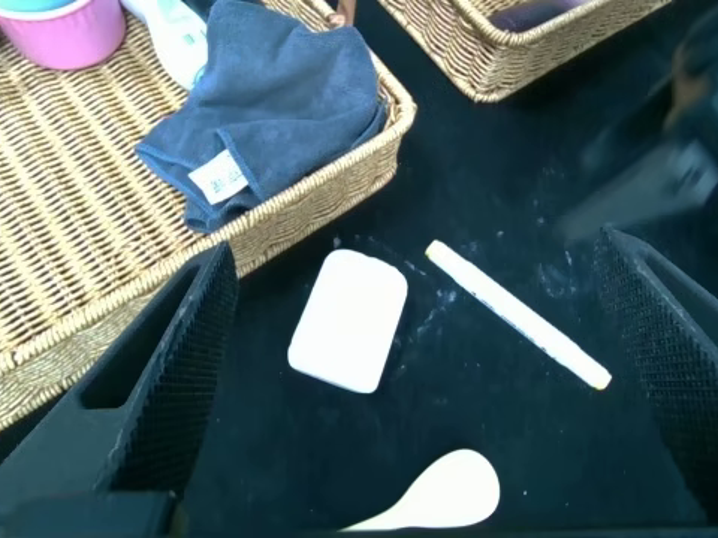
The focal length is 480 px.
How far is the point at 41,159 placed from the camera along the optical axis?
34.2 centimetres

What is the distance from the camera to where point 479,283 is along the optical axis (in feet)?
1.123

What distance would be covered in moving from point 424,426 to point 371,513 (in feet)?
0.196

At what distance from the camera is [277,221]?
0.304 m

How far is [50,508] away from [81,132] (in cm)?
35.6

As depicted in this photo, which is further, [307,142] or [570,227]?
[570,227]

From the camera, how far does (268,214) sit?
283mm

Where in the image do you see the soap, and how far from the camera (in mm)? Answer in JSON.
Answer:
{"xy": [349, 320], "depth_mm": 307}

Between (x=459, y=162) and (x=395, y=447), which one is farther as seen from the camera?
(x=459, y=162)

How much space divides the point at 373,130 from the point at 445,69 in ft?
0.489

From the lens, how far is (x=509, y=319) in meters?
0.335

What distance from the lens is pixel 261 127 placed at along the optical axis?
0.312 m

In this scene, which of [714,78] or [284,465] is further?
[284,465]

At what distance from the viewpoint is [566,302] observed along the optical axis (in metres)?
0.351

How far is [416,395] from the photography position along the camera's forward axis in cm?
31.4

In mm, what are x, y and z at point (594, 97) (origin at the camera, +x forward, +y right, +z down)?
(432, 216, -157)

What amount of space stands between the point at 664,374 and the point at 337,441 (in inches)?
9.27

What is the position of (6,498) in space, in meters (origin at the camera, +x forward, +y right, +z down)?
(0.065, -0.047, 0.031)
